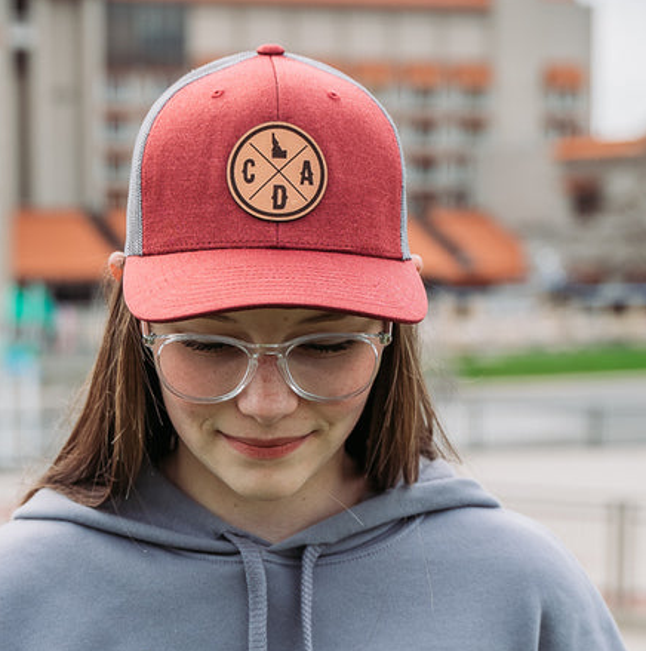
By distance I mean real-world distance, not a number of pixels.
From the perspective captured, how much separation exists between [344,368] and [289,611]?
39cm

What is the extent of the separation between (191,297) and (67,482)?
1.51 ft

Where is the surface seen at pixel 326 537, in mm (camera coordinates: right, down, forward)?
(6, 328, 1873)

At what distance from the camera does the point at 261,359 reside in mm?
1705

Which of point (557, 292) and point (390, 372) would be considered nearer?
point (390, 372)

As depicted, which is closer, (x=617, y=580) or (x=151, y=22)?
(x=617, y=580)

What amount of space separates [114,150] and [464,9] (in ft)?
57.5

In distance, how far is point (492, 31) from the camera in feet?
189

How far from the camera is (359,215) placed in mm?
1752

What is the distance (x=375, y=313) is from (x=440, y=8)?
186ft

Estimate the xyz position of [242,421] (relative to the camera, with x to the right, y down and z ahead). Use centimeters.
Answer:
(-11, 14, 172)

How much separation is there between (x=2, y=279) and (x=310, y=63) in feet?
146

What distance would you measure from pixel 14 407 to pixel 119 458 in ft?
59.7

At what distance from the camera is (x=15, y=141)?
51.5m

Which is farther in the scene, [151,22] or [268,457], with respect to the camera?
[151,22]

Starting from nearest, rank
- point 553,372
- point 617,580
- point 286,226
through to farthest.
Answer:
point 286,226
point 617,580
point 553,372

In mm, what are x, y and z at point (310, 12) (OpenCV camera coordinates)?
(-567, -13833, 54173)

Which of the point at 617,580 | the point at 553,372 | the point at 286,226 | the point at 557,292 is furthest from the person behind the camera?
the point at 557,292

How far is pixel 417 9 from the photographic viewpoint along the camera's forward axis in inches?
2201

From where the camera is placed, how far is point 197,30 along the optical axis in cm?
5327

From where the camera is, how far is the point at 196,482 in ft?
6.36

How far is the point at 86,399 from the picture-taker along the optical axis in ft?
6.50

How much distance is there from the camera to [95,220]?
50049mm
